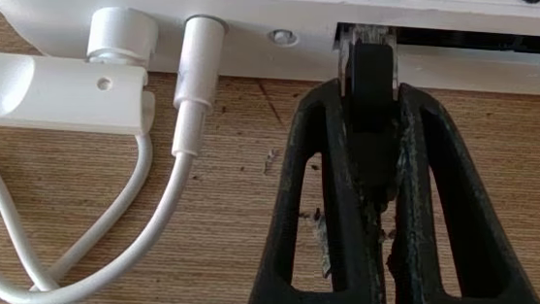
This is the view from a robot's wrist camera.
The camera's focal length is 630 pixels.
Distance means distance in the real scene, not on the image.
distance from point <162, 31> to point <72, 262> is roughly two inches
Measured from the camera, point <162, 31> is five inches away.
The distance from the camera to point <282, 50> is five inches.
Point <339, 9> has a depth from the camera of five inches.
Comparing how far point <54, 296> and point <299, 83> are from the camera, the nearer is point <54, 296>.
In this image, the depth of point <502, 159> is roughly six inches.
